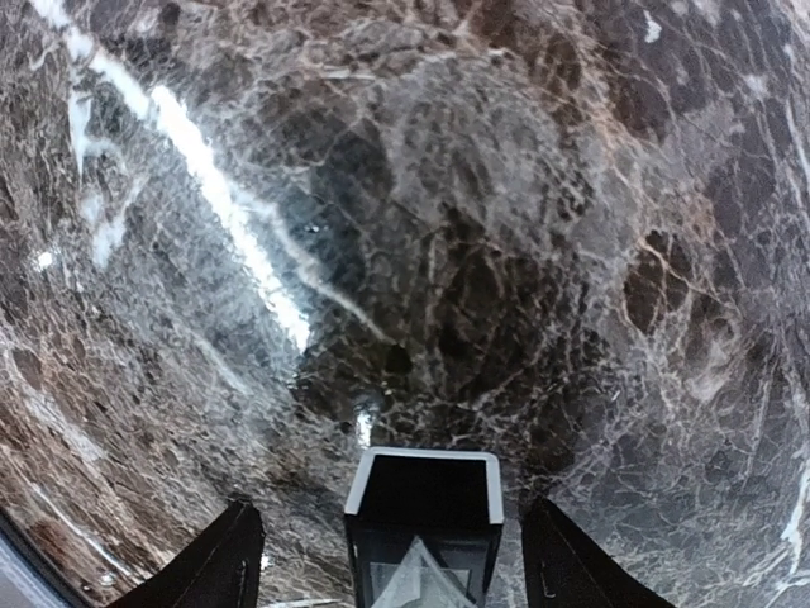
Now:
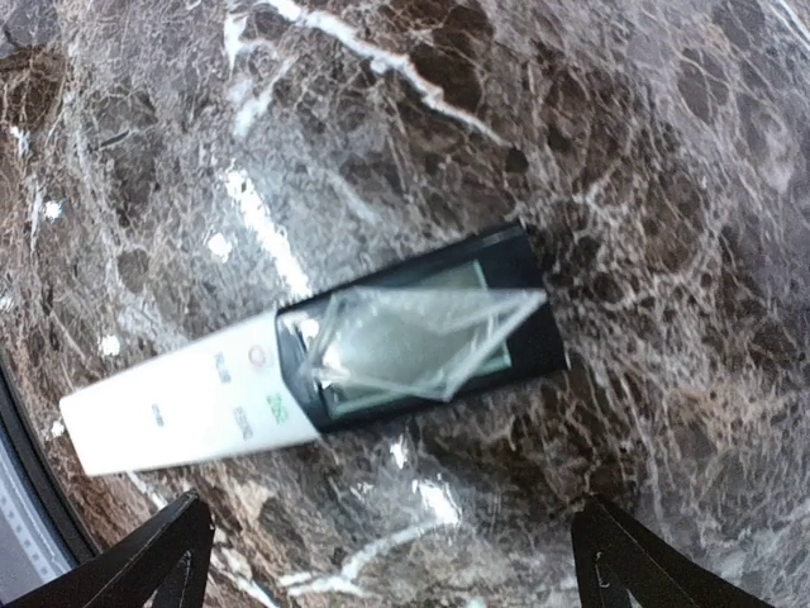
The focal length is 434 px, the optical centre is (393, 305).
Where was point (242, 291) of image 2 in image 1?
[131, 420]
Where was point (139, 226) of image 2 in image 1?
[25, 329]
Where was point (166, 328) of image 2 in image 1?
[71, 427]
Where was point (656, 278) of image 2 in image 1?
[534, 476]
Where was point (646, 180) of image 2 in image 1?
[547, 392]
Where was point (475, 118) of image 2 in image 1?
[354, 304]
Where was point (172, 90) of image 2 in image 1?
[26, 184]
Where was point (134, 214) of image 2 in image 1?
[17, 315]
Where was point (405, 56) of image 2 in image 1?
[273, 204]
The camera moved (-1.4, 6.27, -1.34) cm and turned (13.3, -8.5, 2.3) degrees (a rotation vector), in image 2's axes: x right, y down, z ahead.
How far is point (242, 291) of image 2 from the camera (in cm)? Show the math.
Match in image 1: (131, 420)
Lens distortion: too large to triangulate
Depth by eye ≈ 11.6 cm
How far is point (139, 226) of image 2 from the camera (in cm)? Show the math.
Match in image 1: (25, 329)
Lens distortion: too large to triangulate
Depth by eye ≈ 12.5 cm
